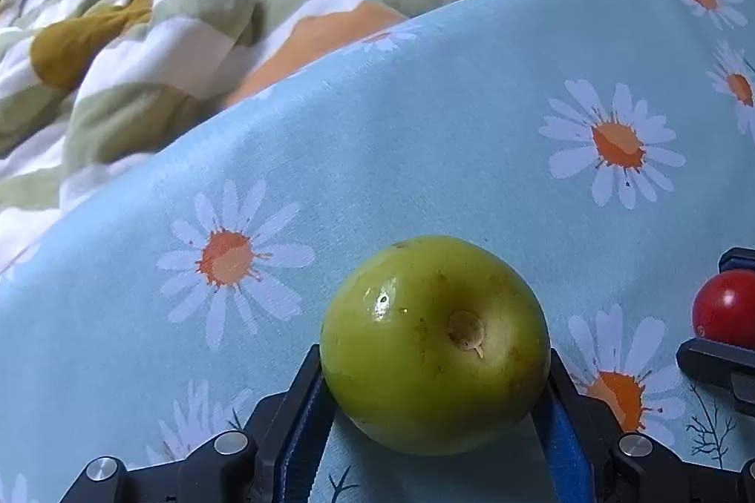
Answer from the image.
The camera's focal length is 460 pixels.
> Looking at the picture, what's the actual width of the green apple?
5 cm
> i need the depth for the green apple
8 cm
